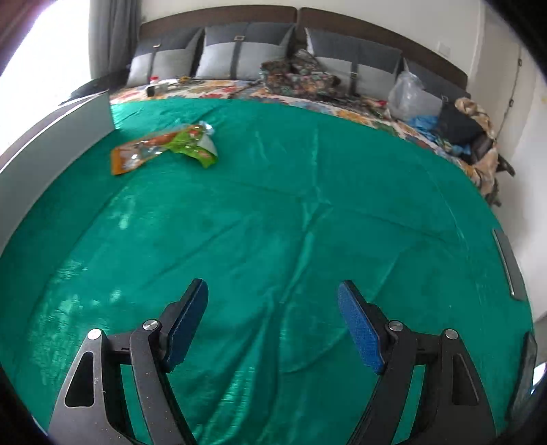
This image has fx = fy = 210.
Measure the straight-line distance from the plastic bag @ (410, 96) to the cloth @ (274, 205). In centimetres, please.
120.3 centimeters.

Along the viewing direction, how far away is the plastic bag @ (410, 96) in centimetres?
81.2 centimeters.

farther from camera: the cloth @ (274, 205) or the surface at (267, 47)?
The surface at (267, 47).

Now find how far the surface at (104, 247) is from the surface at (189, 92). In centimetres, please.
94.2 centimeters.

